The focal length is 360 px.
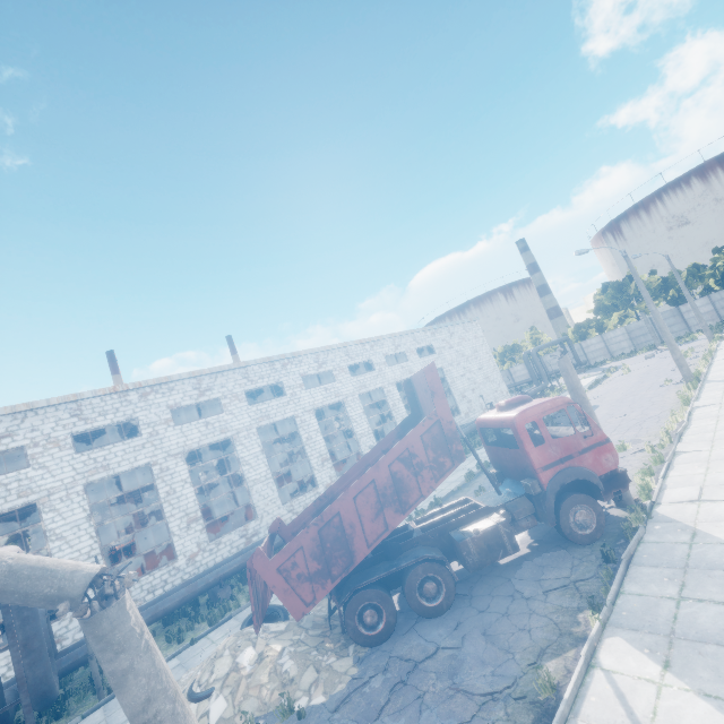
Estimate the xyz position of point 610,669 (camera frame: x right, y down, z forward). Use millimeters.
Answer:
(3995, 4941, 5824)

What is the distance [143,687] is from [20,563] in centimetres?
147

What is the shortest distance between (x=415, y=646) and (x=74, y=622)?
1624 cm

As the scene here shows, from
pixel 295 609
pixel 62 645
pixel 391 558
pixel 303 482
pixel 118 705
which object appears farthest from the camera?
pixel 303 482

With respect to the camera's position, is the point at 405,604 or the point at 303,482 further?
the point at 303,482

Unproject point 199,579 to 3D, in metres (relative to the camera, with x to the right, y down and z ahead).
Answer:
(-6.81, 9.14, 15.20)

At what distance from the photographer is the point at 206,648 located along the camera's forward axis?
11805 millimetres

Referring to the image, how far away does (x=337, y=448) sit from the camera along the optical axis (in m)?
47.0

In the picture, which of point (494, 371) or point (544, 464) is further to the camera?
point (494, 371)

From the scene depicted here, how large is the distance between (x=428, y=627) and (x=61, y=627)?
54.2ft

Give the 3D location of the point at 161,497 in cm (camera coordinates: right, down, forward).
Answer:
(-1051, 708, 1895)

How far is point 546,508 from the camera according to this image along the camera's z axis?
925 cm

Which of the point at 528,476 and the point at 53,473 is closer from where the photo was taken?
the point at 528,476

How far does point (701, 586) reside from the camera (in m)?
6.70

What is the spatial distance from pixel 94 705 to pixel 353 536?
9879 millimetres

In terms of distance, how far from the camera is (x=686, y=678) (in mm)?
5246

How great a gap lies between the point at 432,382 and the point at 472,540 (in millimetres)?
3961

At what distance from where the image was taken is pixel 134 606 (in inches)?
132

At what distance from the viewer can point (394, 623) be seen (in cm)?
862

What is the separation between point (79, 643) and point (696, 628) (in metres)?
18.3

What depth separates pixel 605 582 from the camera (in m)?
7.81

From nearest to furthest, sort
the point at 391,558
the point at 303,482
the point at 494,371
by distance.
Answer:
the point at 391,558, the point at 303,482, the point at 494,371

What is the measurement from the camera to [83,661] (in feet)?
40.3
